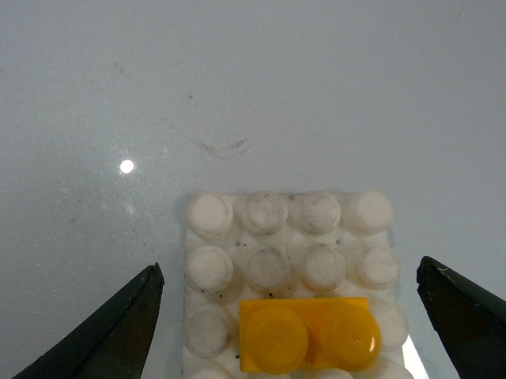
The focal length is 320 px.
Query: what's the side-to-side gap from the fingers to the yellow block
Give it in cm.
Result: right by 0.4cm
